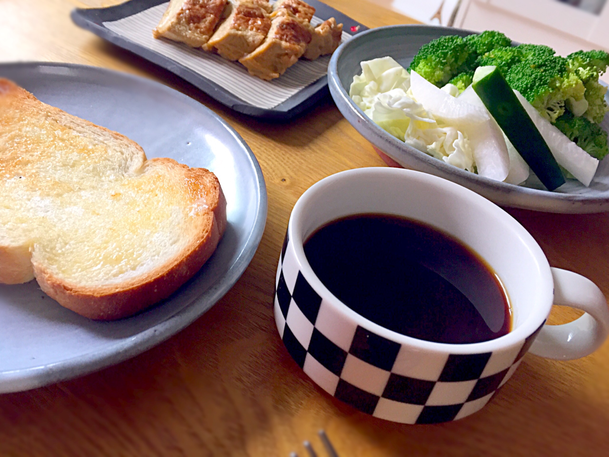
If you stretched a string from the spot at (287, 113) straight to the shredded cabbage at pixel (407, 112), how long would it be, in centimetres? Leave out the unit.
8.3
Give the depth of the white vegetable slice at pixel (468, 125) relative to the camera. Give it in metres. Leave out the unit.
0.369
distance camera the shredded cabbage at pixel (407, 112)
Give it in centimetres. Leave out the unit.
37.5
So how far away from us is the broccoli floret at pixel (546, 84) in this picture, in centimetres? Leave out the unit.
37.1
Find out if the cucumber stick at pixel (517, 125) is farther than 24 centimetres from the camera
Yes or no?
Yes
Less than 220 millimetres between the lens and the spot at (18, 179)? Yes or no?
No
